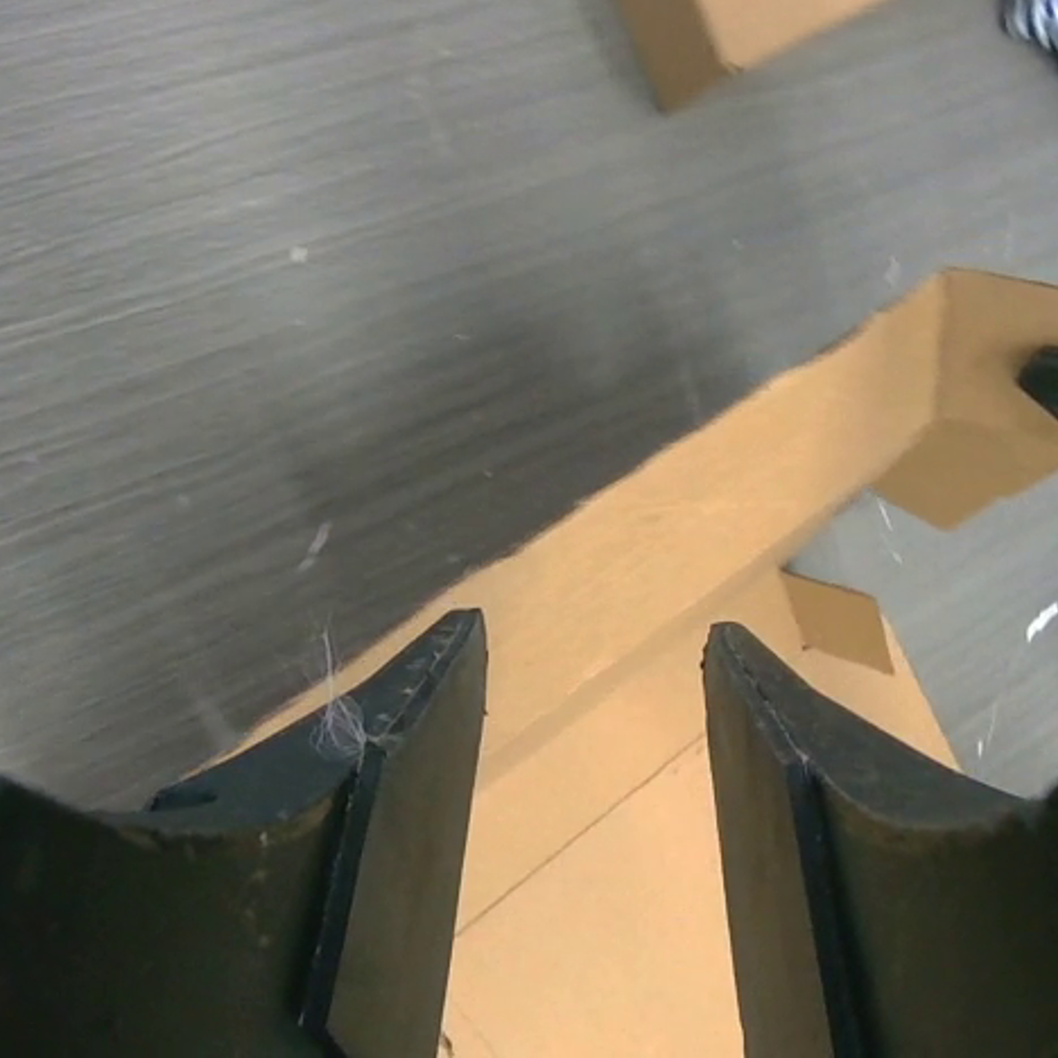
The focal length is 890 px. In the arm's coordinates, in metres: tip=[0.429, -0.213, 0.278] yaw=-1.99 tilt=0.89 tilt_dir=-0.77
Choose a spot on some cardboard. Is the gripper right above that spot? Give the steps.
Cardboard: at (588, 923)
Where the gripper would land: (481, 575)
Offset right in the image: about 0.113 m
Offset up in the image: about -0.210 m
Image right, in the arm's axes = (cos(yaw), sin(yaw)) = (cos(-1.99), sin(-1.99)) = (-0.407, -0.913)
Image up, in the arm's axes = (-sin(yaw), cos(yaw)) = (0.913, -0.407)
Move = offset right * image right + offset up * image up = 0.113 * (-0.407, -0.913) + (-0.210) * (0.913, -0.407) = (-0.238, -0.018) m
Target = tip + move = (0.429, -0.213) + (-0.238, -0.018) = (0.191, -0.231) m
Distance to move = sqrt((-0.238)^2 + (-0.018)^2) = 0.239 m
Lined up (within 0.02 m)? 0.239 >= 0.02, so no
